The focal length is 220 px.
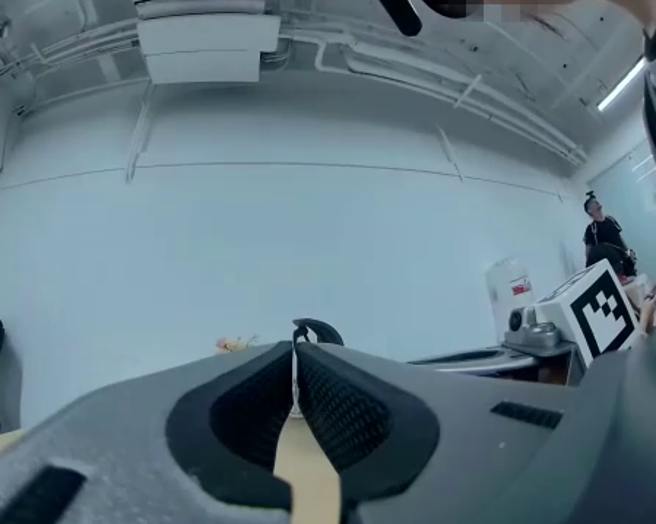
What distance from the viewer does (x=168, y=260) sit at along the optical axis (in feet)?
3.271

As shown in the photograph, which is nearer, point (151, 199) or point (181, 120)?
point (151, 199)

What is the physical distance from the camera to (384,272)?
1.309 metres

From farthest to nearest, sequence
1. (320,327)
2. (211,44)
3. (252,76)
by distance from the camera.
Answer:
1. (252,76)
2. (211,44)
3. (320,327)

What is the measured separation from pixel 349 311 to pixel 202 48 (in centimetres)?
196.8

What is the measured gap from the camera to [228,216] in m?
1.153

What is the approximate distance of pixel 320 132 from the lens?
1521 millimetres

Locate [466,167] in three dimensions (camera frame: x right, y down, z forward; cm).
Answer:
(135.3, -85.8, 186.1)

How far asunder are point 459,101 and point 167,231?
2.559 metres

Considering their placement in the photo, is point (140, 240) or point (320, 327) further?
point (140, 240)

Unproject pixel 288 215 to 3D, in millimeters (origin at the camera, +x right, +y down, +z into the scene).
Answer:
(-228, -273, 1252)

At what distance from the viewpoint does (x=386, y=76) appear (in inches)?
53.26

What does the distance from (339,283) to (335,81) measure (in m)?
1.994

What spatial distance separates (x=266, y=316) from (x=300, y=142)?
120.7 cm

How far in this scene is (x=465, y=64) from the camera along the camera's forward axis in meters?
1.423

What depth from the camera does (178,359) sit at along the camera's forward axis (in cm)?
89.9

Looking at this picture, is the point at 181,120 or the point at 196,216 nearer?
the point at 196,216

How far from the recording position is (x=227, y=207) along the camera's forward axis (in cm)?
116.6

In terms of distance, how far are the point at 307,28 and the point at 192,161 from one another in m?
1.262

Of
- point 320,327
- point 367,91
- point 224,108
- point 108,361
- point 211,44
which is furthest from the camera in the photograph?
point 367,91

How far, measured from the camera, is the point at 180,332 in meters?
0.933

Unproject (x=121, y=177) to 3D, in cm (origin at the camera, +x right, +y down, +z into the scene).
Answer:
(-134.9, -53.4, 100.6)

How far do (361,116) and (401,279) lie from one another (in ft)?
4.680
